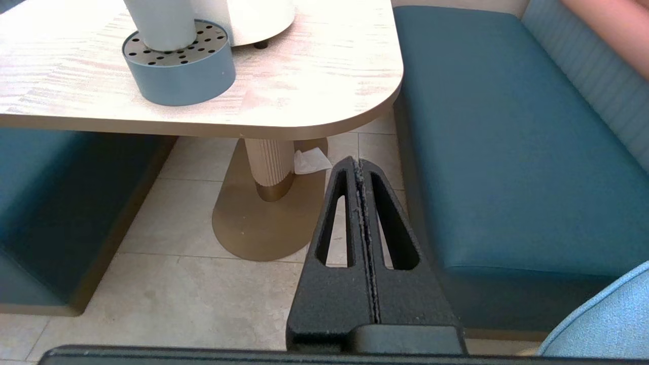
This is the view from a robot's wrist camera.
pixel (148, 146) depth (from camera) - 1120 millimeters
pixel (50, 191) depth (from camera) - 737 millimeters
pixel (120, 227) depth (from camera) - 1015 millimeters
